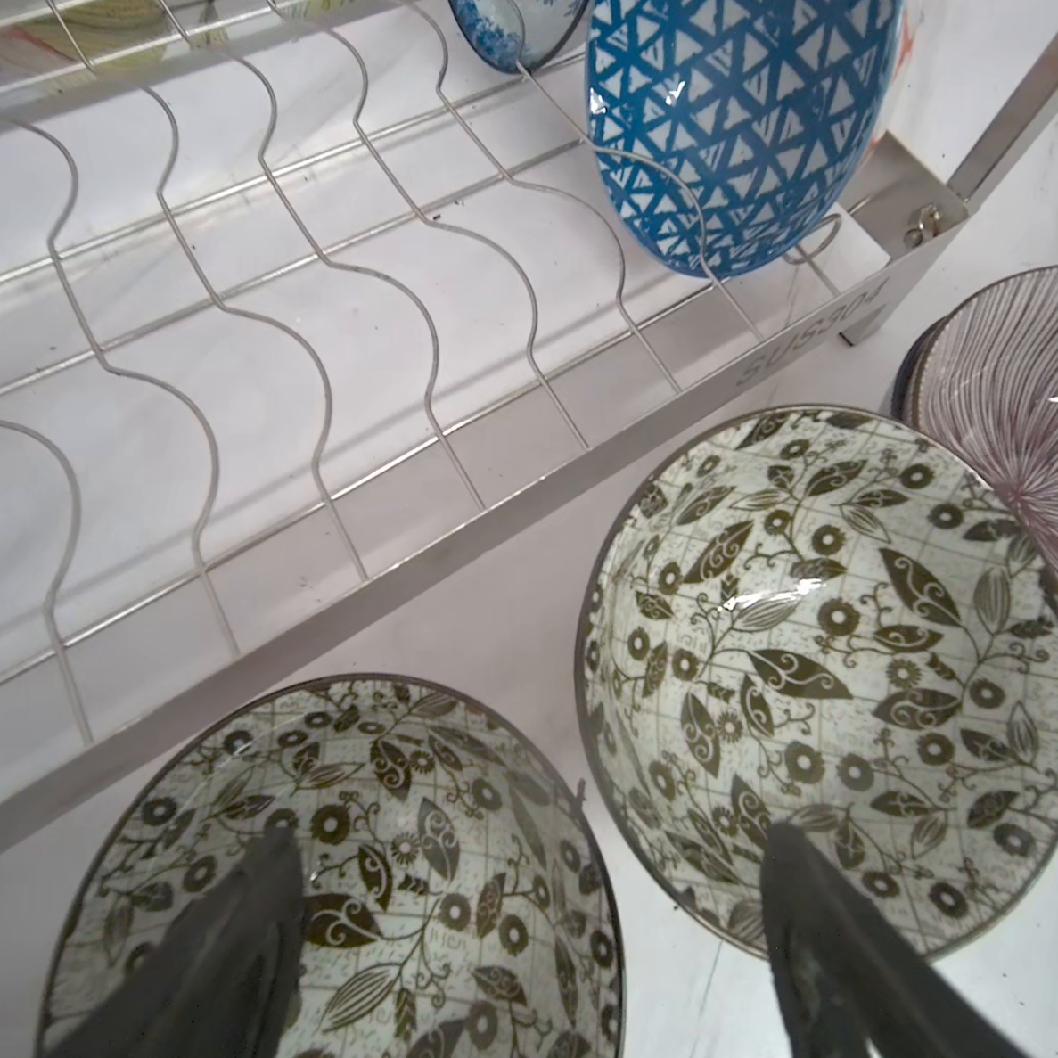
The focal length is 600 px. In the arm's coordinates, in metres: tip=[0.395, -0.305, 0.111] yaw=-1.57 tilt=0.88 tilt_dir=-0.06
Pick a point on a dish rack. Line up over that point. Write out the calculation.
Dish rack: pixel (165, 336)
Spot straight below the gripper: (509, 839)
Gap right in the picture ≈ -0.134 m
Gap up in the picture ≈ 0.162 m
Picture right, in the arm's axes = (cos(yaw), sin(yaw)) = (cos(-1.57), sin(-1.57)) = (0.001, -1.000)
Picture up, in the arm's axes = (-sin(yaw), cos(yaw)) = (1.000, 0.001)
Move = gap right * picture right + gap up * picture up = -0.134 * (0.001, -1.000) + 0.162 * (1.000, 0.001) = (0.162, 0.134) m
New position = tip + move = (0.395, -0.305) + (0.162, 0.134) = (0.557, -0.171) m
Distance to move = sqrt(0.162^2 + 0.134^2) = 0.210 m
Lined up before moving (within 0.02 m)? 0.210 >= 0.02, so no
